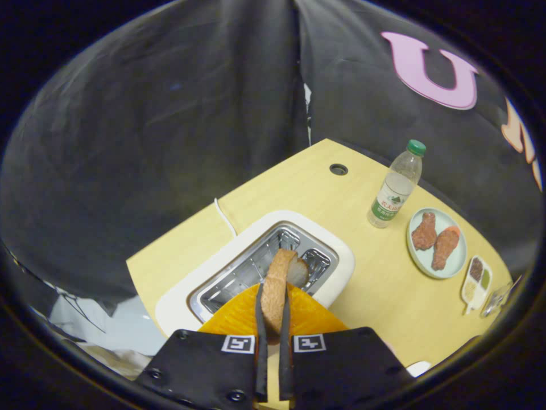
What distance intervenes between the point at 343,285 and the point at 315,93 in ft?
2.312

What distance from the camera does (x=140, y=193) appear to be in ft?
1.598

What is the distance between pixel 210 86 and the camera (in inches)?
16.37

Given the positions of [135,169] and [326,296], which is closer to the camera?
[326,296]

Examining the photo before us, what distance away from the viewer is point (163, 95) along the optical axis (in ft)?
1.146

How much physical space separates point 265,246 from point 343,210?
278 mm

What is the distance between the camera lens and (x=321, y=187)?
1.543ft

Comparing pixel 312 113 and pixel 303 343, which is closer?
pixel 303 343

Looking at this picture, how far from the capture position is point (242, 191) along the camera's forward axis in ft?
1.603

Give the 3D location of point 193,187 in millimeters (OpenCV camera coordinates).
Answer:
(-280, -72, 611)

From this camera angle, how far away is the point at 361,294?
27.7 centimetres

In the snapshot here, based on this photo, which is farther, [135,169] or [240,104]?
[240,104]

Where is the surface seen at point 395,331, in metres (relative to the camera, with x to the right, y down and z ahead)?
(0.229, 0.266, 0.207)

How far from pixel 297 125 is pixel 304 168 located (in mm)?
308

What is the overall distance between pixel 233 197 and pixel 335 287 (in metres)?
0.383

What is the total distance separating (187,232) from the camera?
1.312 ft

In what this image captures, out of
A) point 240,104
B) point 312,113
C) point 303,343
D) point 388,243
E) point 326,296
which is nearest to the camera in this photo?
point 303,343

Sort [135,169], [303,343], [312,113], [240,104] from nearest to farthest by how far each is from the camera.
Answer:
[303,343]
[135,169]
[240,104]
[312,113]

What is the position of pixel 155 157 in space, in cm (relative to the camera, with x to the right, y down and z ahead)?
(-34.7, -16.5, 45.7)

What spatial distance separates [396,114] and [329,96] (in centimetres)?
25.0

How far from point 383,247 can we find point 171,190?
0.636 meters

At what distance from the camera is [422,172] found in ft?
1.523

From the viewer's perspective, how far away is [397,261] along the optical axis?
0.308 metres
